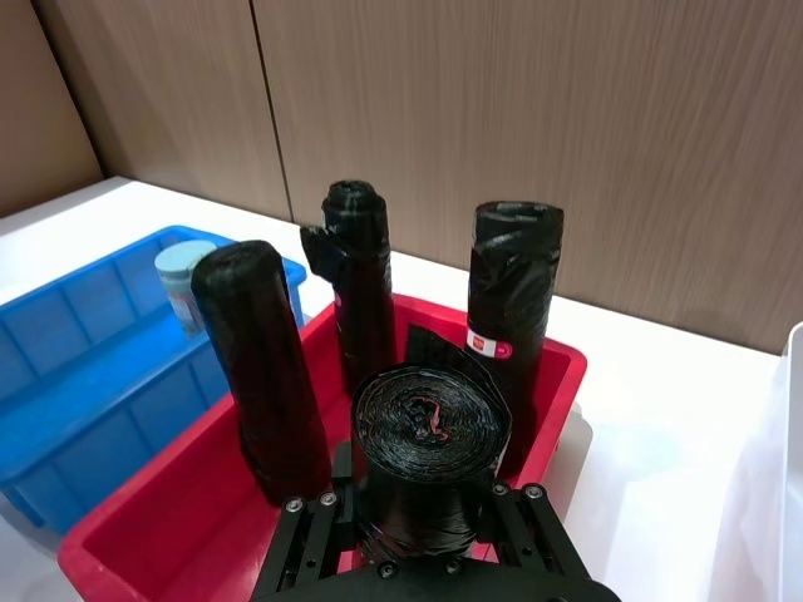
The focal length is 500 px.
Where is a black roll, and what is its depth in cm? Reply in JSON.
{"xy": [517, 235], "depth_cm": 24.2}
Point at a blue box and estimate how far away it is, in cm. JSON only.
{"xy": [104, 379], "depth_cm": 40.4}
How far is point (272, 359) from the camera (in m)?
0.242
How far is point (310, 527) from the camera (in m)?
0.137
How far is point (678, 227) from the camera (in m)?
0.388
